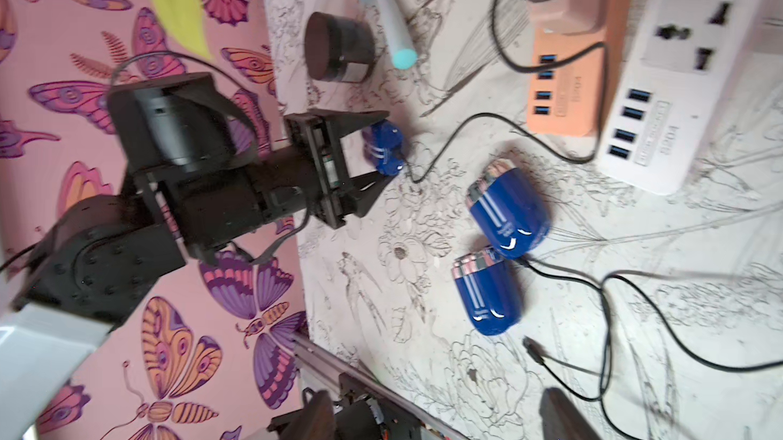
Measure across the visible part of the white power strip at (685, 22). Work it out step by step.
True size ~ 5.2 cm
Opposite edges: (645, 5), (743, 48)
Apparent size = sqrt((743 - 645)**2 + (48 - 5)**2) = 107 px
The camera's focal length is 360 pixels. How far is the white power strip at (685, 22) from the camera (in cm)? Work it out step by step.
Depth = focal length * true size / apparent size = 360 * 5.2 / 107 = 17.5 cm
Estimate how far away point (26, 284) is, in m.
0.223
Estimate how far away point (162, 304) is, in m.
0.628
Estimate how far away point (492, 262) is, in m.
0.307
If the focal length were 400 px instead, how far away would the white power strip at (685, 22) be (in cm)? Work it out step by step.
Depth = focal length * true size / apparent size = 400 * 5.2 / 107 = 19.4 cm
